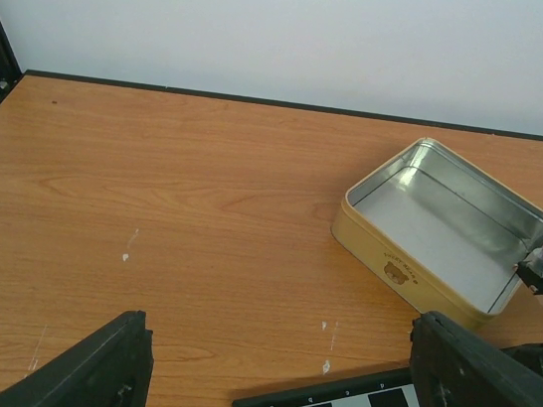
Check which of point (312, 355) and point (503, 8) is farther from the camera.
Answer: point (503, 8)
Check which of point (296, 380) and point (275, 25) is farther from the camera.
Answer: point (275, 25)
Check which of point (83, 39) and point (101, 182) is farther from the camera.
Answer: point (83, 39)
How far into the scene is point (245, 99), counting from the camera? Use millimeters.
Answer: 607 mm
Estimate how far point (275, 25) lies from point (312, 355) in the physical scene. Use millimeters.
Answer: 423 mm
